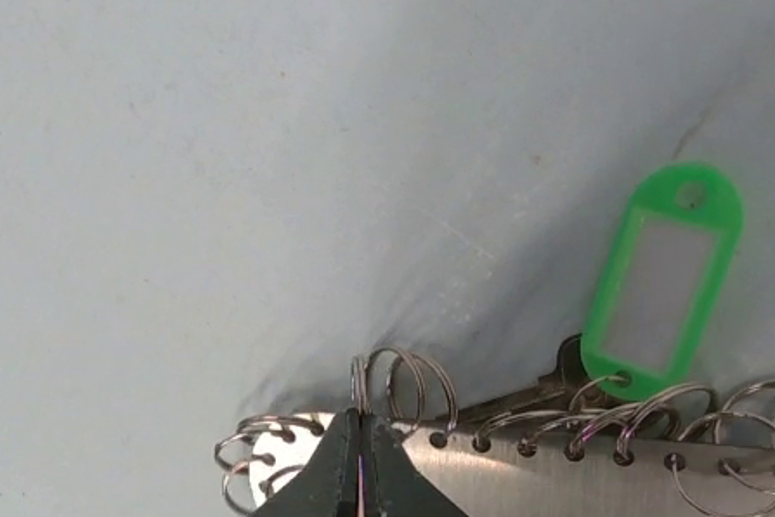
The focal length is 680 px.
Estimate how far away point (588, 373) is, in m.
0.149
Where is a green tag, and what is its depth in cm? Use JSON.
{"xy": [668, 261], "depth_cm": 14.0}
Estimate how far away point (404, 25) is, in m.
0.148
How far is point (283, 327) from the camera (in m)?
0.175
